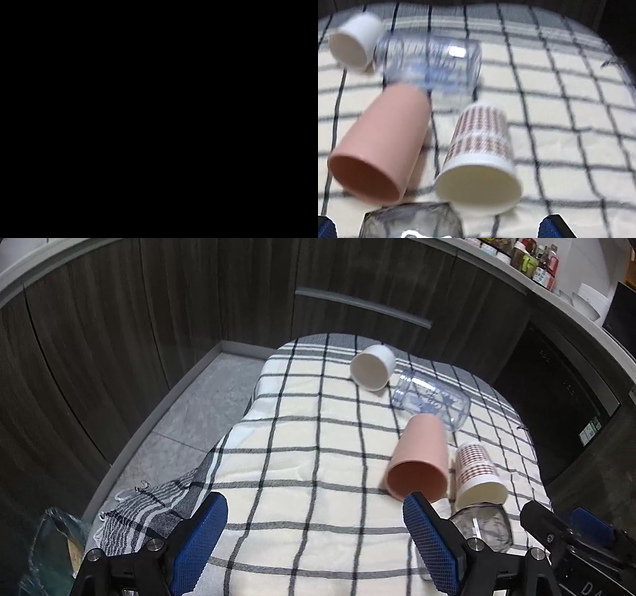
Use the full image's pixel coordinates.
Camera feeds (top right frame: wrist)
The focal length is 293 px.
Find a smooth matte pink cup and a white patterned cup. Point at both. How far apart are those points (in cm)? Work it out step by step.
Smooth matte pink cup: at (378, 147), depth ≈ 23.0 cm
White patterned cup: at (481, 157), depth ≈ 21.8 cm
Offset across the image ≈ 8.0 cm
Depth offset = 23.0 − 21.8 = 1.2 cm
Distance = √(offset across the image² + depth offset²) = √(8.0² + 1.2²) = 8.1 cm
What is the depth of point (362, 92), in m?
0.363
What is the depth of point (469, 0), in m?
0.929
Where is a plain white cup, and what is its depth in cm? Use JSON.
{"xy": [357, 43], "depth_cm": 34.5}
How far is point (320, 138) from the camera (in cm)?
32.1
